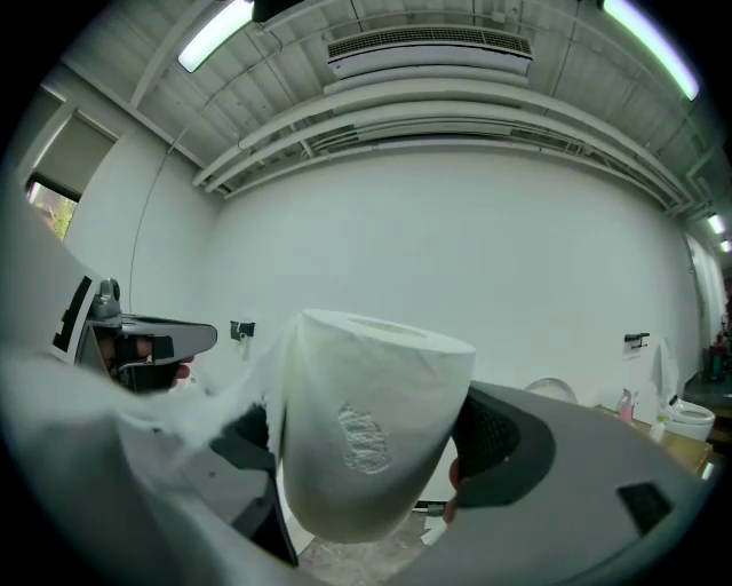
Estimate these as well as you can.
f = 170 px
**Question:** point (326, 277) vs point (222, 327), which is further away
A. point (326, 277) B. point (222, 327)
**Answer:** B.

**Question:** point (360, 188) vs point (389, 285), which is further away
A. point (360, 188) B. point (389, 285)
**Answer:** A.

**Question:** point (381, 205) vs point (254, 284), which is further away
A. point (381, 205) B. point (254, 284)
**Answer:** B.

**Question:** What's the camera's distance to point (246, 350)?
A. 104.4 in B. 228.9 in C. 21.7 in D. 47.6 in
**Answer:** D.

